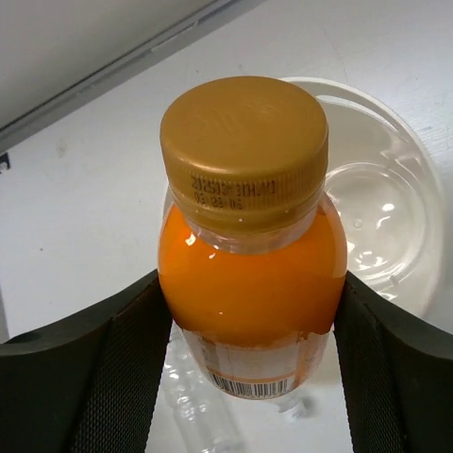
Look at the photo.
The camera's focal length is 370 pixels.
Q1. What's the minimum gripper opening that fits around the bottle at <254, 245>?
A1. The bottle at <254, 245> is approximately 6cm in width.

